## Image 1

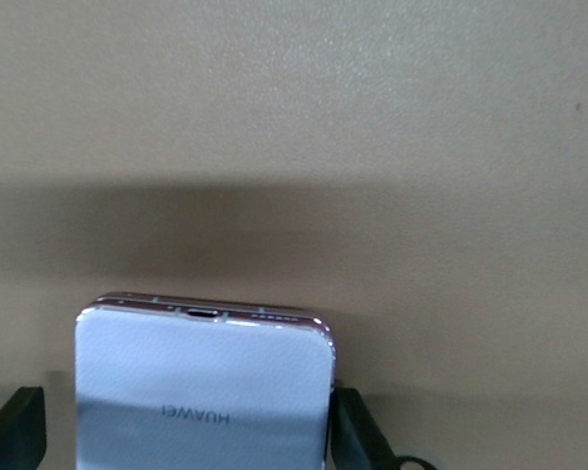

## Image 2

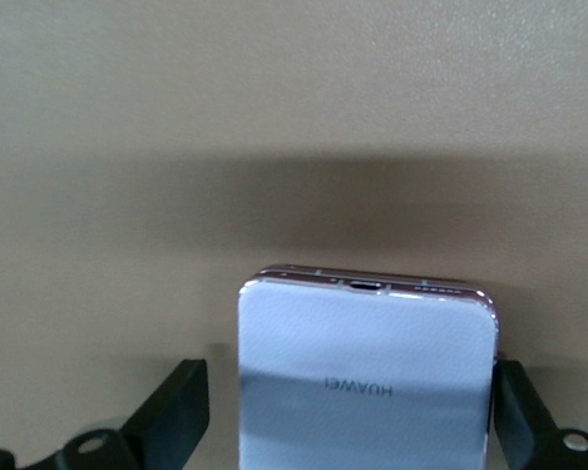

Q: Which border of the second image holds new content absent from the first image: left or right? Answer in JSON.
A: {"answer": "left"}
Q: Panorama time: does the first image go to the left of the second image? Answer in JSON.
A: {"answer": "no"}
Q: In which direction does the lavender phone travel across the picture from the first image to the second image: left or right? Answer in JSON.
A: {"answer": "right"}
